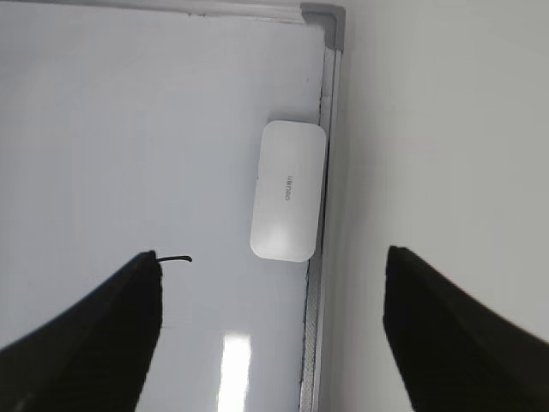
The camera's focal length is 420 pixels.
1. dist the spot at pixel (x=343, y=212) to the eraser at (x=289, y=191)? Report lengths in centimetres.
Around 5.7 cm, point to point.
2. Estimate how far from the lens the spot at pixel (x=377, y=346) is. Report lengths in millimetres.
The depth is 396 mm.
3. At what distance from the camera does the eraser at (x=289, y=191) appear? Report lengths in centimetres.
Its depth is about 41.1 cm.
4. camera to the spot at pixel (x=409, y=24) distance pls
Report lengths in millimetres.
442 mm or so.
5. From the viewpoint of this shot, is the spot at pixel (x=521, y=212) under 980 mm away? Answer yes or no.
Yes.
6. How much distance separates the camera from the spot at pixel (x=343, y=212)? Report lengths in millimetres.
Depth: 414 mm.
